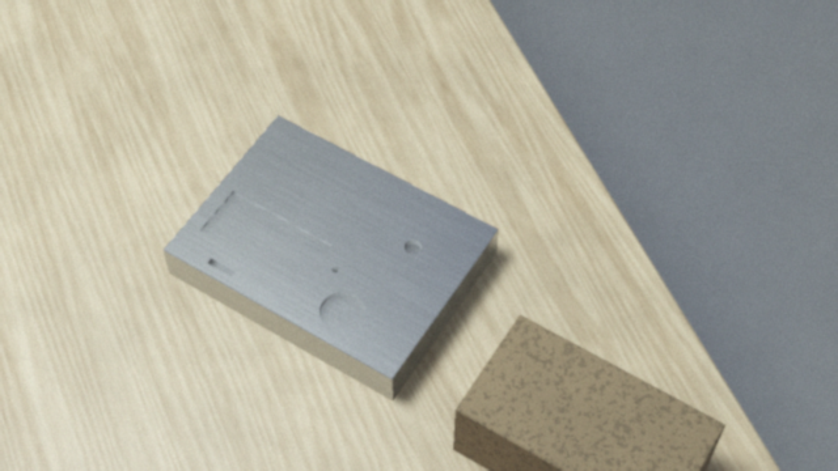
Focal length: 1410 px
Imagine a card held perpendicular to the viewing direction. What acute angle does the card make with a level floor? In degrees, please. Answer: 32
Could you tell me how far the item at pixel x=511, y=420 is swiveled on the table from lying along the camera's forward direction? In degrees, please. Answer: 58
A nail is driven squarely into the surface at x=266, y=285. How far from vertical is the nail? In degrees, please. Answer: 0
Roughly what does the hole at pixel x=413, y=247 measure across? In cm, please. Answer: 1.1
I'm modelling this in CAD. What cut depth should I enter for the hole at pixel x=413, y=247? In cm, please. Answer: 0.6
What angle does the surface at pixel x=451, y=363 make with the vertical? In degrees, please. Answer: 90
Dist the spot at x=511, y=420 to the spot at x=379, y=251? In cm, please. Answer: 15.2
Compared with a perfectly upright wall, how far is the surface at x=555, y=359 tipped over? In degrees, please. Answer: 90
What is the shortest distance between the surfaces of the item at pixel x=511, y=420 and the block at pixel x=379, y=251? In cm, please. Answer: 4.8
